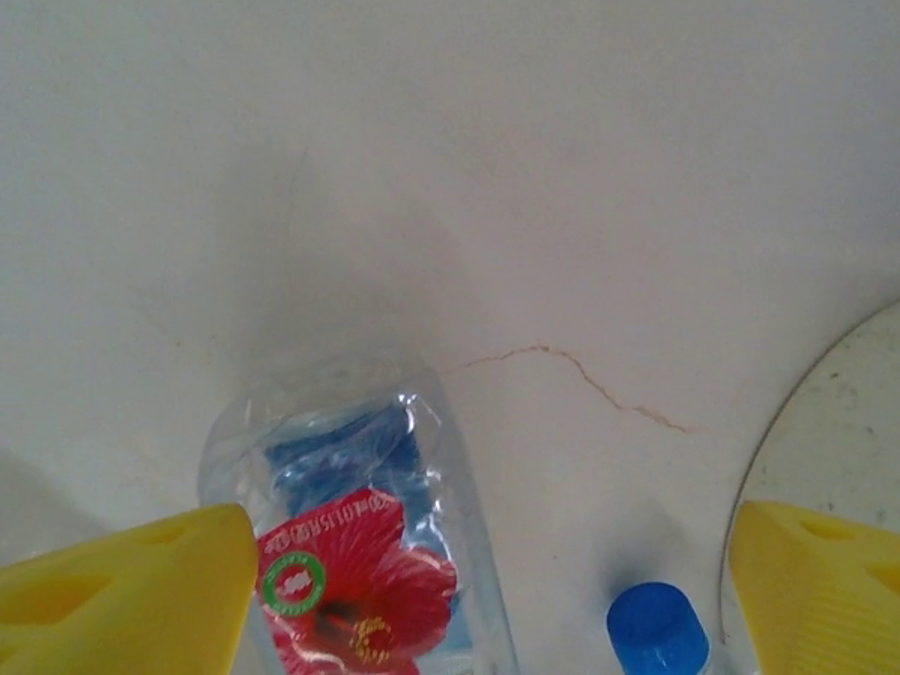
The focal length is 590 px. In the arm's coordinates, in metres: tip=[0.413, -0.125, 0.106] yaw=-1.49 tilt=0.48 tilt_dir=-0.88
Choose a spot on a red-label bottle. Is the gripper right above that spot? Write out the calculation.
Red-label bottle: at (358, 555)
Going straight down, the gripper lands at: (420, 445)
Offset right in the image ≈ -0.016 m
Offset up in the image ≈ -0.021 m
Image right, in the arm's axes = (cos(yaw), sin(yaw)) = (cos(-1.49), sin(-1.49)) = (0.081, -0.997)
Image up, in the arm's axes = (-sin(yaw), cos(yaw)) = (0.997, 0.081)
Move = offset right · image right + offset up · image up = -0.016 · (0.081, -0.997) + (-0.021) · (0.997, 0.081) = (-0.022, 0.014) m
Target = tip + move = (0.413, -0.125) + (-0.022, 0.014) = (0.391, -0.111) m
Distance to move = √((-0.022)² + 0.014²) = 0.026 m
Lined up (within 0.02 m)? 0.026 ≥ 0.02, so no
